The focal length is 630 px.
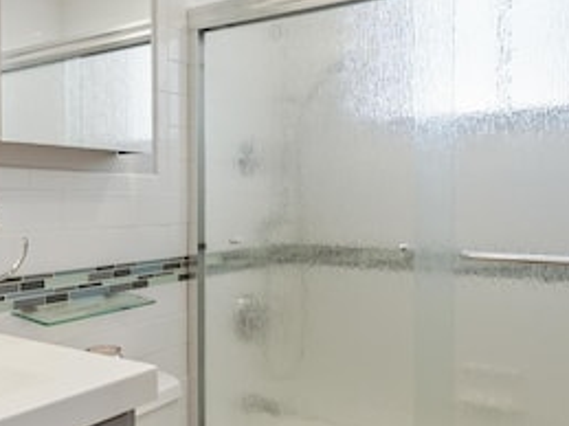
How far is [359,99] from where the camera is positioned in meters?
1.81

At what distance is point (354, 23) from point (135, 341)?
1069mm

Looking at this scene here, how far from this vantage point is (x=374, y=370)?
6.04 ft

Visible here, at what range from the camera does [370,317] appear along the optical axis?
6.03 feet

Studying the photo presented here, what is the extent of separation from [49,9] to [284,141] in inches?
32.4

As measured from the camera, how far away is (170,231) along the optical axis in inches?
74.2

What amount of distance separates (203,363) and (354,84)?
959 mm

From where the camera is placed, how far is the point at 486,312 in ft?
5.57

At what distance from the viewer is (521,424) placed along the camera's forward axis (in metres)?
1.69

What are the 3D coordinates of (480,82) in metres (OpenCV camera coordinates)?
(0.46, -0.32, 1.67)

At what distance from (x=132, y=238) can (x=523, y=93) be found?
1.03 metres

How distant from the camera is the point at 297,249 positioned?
6.38 feet

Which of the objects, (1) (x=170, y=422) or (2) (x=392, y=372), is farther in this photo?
(2) (x=392, y=372)

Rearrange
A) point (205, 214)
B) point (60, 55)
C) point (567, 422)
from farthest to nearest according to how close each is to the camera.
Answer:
point (205, 214) → point (567, 422) → point (60, 55)

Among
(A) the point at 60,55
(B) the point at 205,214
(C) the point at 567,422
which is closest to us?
(A) the point at 60,55

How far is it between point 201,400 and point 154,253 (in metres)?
0.52

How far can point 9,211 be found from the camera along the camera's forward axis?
4.32 feet

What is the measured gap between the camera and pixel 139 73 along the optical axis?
5.42 ft

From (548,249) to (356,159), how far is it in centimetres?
51

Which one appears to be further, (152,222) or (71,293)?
(152,222)

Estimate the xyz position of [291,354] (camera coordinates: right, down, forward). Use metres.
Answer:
(0.01, 0.44, 1.99)

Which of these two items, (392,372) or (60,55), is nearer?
(60,55)

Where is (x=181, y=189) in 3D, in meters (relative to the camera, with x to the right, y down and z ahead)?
(-0.33, -0.07, 1.95)
